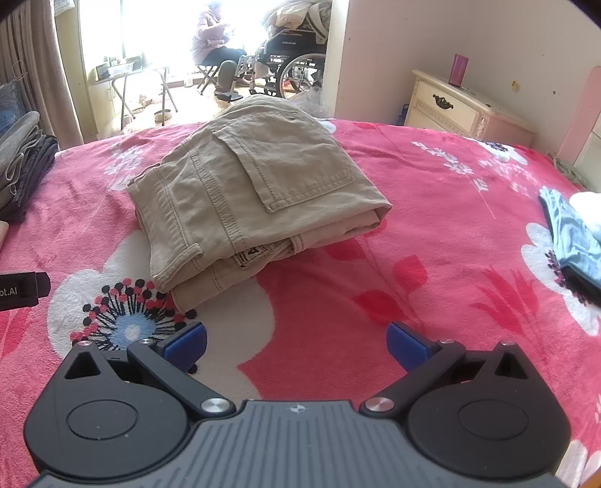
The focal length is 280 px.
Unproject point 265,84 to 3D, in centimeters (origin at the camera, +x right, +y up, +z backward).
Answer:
(-25.0, 119.9, -164.3)

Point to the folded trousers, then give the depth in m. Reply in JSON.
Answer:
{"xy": [255, 191], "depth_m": 0.225}

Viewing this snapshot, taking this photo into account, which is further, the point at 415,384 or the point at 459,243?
the point at 459,243

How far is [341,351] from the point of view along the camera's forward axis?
218 millimetres

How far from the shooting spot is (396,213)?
1.135ft

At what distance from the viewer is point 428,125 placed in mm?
1119

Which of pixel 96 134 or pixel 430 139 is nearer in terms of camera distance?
pixel 430 139

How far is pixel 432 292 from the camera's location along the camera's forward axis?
26.5 centimetres

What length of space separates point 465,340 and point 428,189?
251 mm

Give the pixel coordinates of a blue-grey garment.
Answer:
(574, 240)

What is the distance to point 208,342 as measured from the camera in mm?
213

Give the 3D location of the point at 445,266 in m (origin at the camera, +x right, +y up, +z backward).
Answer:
(0.165, -0.009, -0.291)

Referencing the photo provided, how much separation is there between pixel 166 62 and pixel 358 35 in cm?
126.1

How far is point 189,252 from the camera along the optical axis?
19.6 centimetres

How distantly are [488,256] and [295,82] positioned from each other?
175.9 centimetres

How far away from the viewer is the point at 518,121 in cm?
77.7

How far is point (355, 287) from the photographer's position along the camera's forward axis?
26.2cm

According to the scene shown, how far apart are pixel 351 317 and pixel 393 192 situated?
21.7 cm
